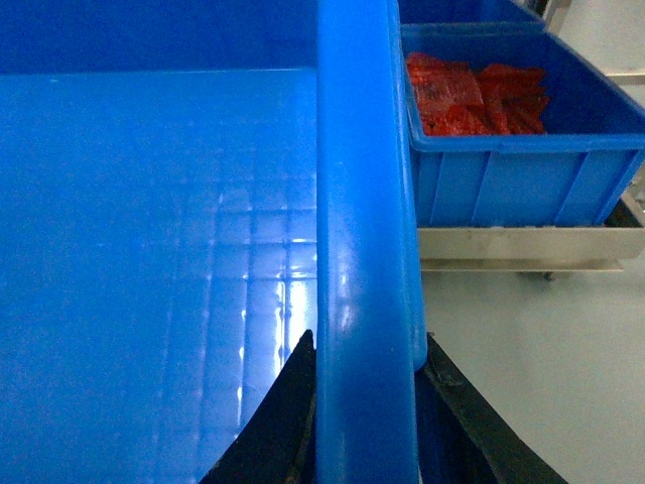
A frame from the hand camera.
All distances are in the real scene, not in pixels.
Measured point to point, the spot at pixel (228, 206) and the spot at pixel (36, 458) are 162 mm apart.
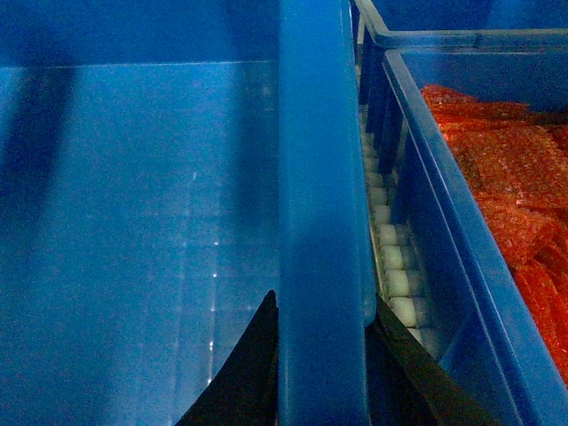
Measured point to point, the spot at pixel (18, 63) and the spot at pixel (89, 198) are 140 mm apart.
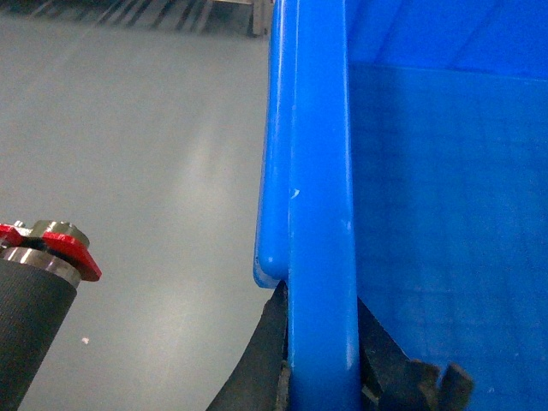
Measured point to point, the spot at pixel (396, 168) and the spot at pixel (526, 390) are 170 mm apart.
